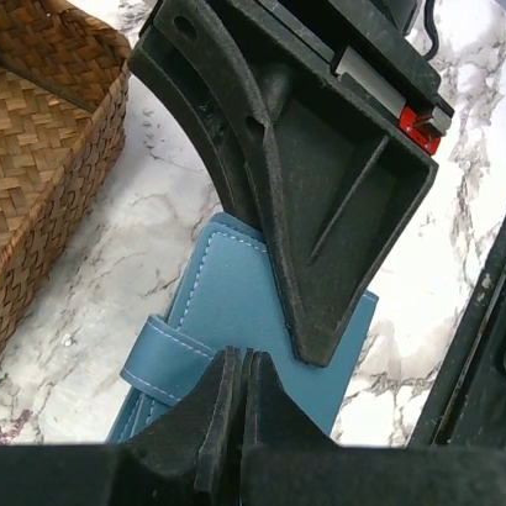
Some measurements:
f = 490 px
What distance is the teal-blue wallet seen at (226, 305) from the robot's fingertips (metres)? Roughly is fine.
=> 0.02 m.
